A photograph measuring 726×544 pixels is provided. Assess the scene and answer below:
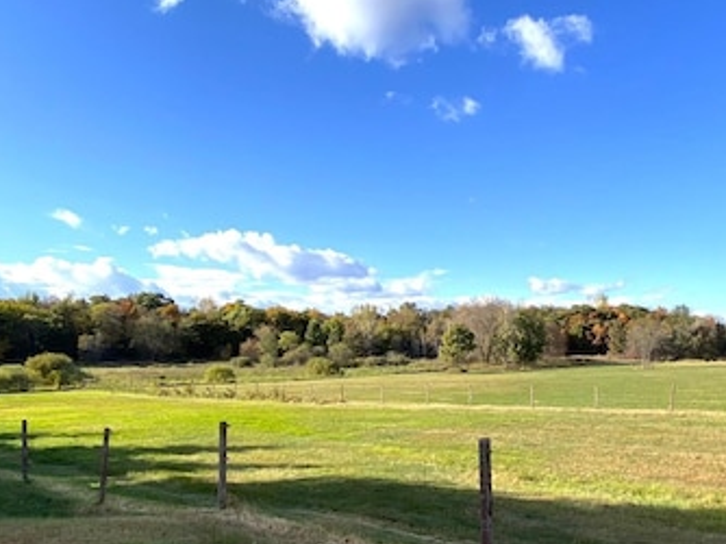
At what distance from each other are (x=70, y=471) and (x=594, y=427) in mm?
20529

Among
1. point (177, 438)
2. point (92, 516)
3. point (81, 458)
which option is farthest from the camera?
point (177, 438)

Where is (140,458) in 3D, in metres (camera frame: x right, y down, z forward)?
(-7.22, 6.30, 24.81)

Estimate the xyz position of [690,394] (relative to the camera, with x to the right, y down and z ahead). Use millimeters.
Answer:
(25752, 9782, 53169)

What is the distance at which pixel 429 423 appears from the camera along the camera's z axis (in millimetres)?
34331

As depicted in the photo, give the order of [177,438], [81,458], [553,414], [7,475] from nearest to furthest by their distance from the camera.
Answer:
[7,475] < [81,458] < [177,438] < [553,414]

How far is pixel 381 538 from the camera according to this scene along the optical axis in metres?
11.3

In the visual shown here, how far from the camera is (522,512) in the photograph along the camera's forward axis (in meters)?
14.2

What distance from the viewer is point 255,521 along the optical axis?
35.6 feet

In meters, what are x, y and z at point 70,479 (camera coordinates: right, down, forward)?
(-7.32, 5.42, 19.32)

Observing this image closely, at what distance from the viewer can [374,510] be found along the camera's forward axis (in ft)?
47.6

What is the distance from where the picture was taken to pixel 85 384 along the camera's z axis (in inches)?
3288

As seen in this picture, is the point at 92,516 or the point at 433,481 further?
the point at 433,481

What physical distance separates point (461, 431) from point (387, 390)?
35306mm

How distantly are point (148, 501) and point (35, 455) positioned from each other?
40.9ft

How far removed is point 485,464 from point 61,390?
7898 cm

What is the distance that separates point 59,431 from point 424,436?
17175 mm

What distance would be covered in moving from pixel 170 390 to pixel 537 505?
5719 cm

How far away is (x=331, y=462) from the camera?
21999 mm

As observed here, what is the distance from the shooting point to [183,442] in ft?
95.5

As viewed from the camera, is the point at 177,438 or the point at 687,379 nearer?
the point at 177,438

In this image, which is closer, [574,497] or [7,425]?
[574,497]

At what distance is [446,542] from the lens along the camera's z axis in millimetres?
11264
